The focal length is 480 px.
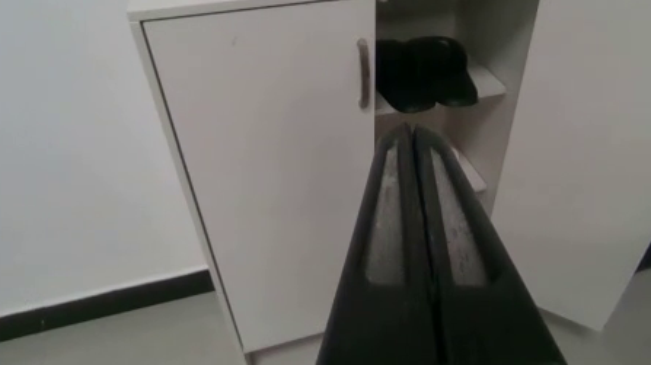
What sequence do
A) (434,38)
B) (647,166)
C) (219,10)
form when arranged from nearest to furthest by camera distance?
(219,10) → (647,166) → (434,38)

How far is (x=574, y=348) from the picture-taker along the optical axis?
1069 mm

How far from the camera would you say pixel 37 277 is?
1072 mm

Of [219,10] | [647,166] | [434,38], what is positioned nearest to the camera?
[219,10]

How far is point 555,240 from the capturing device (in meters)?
0.857

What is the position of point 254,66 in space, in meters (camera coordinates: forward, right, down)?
(0.562, -0.082, -0.136)

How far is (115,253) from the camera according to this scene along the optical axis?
3.549 feet

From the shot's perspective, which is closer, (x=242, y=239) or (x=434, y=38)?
(x=242, y=239)

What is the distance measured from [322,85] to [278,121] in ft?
0.239

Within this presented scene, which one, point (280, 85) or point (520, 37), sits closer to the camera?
point (280, 85)

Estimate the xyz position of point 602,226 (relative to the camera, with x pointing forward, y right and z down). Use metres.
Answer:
(0.793, 0.483, 0.077)

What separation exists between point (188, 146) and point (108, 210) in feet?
1.607

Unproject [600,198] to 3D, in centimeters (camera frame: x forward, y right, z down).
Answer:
(76.1, 46.1, 2.8)

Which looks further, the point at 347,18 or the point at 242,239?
the point at 242,239

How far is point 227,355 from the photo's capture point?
3.617 feet

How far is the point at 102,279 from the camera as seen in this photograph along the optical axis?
44.12 inches

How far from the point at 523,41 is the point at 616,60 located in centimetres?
13.4

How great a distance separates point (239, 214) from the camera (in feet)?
2.299

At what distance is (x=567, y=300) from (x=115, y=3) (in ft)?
3.211

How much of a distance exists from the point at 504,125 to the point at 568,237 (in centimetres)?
24.8

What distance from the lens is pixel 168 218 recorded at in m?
1.055

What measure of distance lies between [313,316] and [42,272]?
587 millimetres

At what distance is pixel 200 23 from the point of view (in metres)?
0.515
